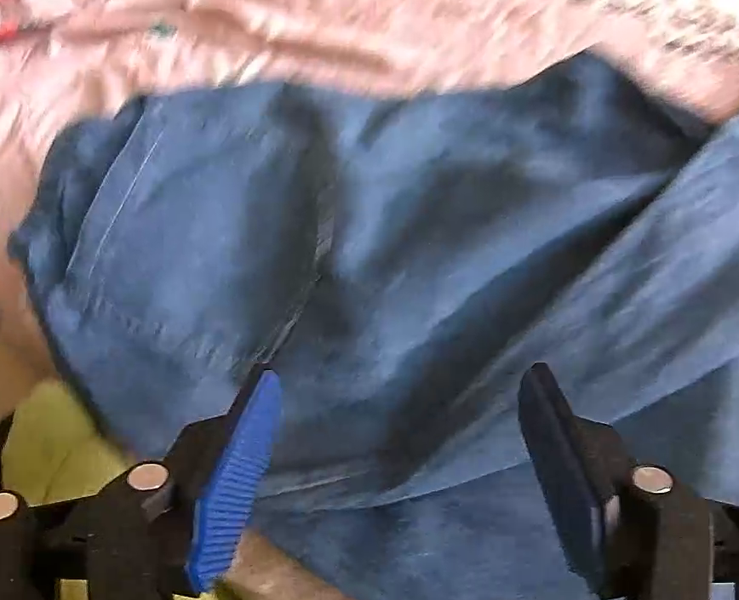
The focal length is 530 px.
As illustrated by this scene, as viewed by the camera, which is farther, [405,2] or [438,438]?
[405,2]

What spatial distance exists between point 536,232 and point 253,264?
0.114 metres

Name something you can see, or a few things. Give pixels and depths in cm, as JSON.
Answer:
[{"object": "pants", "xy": [481, 287], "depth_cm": 18.2}]

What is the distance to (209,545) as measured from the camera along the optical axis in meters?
0.074

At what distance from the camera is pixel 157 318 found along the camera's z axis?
0.209 metres

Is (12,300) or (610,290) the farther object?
(12,300)

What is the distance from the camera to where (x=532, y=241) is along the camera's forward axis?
181 mm

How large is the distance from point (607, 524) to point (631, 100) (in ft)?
0.621

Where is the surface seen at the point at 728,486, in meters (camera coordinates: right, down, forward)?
(0.109, 0.061, 0.127)

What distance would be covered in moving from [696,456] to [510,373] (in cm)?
6.8

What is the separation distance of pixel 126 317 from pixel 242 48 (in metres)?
0.229

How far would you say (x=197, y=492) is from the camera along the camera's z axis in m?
0.079

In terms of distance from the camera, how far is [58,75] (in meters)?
0.400

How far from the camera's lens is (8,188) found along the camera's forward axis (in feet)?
1.079

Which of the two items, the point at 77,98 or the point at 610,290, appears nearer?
the point at 610,290

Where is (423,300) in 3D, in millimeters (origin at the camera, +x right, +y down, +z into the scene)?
(19, 0, 187)

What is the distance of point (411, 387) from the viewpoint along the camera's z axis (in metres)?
0.176

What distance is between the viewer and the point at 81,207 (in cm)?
23.1
